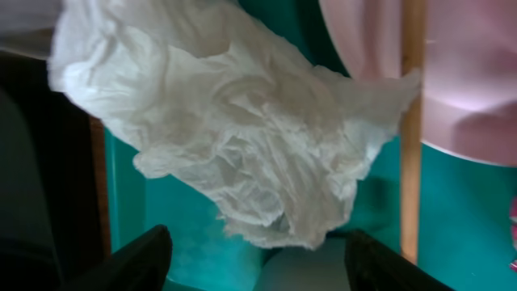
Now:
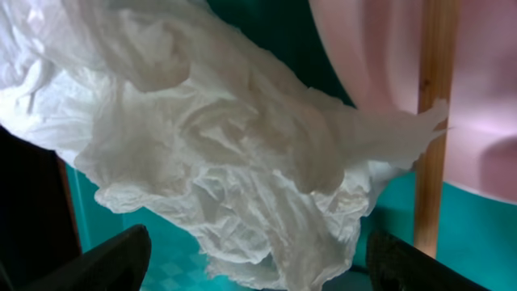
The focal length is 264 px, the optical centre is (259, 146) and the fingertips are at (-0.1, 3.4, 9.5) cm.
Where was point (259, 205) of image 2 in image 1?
[273, 167]
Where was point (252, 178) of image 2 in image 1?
[268, 143]
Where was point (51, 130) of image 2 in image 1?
[103, 100]
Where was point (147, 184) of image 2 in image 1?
[178, 150]
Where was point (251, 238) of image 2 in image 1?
[264, 201]
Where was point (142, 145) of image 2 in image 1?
[176, 116]
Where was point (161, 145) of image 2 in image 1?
[193, 117]
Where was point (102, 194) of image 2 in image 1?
[139, 158]
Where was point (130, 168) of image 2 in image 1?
[166, 134]
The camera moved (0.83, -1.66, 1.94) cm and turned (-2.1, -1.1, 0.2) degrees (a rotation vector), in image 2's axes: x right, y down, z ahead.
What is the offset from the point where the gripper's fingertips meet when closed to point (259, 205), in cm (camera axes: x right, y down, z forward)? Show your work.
In image 1: (273, 167)
Lens distortion: small
Corrected for the turn = (273, 167) rotated by (2.1, 1.1, -0.2) degrees = (278, 157)
Disparity in y = 157 − 205 = -48 px
Pixels from centre = 157 − 146 = 11 px
Depth = (focal length × move down − pixels from centre × move ahead) ÷ disparity = (264 × (-1.66) − 11 × 1.94) ÷ (-48) = (-438.24 − 21.34) ÷ (-48) = -459.58 ÷ (-48) = 9.6 cm
Right of the camera = (x − centre x) × depth ÷ focal length = (259 − 259) × 9.6 ÷ 264 = 0.0 cm
Down from the camera = (y − centre y) × depth ÷ focal length = (205 − 146) × 9.6 ÷ 264 = 2.1 cm
Offset = (right, down, depth) − fingertips = (0.0, 2.1, 9.6) − (-0.1, 3.4, 9.5) = (0.1, -1.3, 0.1) cm
If I closed now, would that point be between the fingertips? maybe
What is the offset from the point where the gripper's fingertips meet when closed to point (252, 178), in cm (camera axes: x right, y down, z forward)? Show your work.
In image 1: (268, 143)
Lens distortion: small
Corrected for the turn = (268, 143) rotated by (2.1, 1.1, -0.2) degrees = (273, 133)
Disparity in y = 133 − 178 = -45 px
Pixels from centre = 133 − 146 = -13 px
Depth = (focal length × move down − pixels from centre × move ahead) ÷ disparity = (264 × (-1.66) − (-13) × 1.94) ÷ (-45) = (-438.24 − (-25.22)) ÷ (-45) = -413.02 ÷ (-45) = 9.2 cm
Right of the camera = (x − centre x) × depth ÷ focal length = (252 − 259) × 9.2 ÷ 264 = -0.2 cm
Down from the camera = (y − centre y) × depth ÷ focal length = (178 − 146) × 9.2 ÷ 264 = 1.1 cm
Offset = (right, down, depth) − fingertips = (-0.2, 1.1, 9.2) − (-0.1, 3.4, 9.5) = (-0.1, -2.3, -0.3) cm
If I closed now, would that point be between the fingertips? no
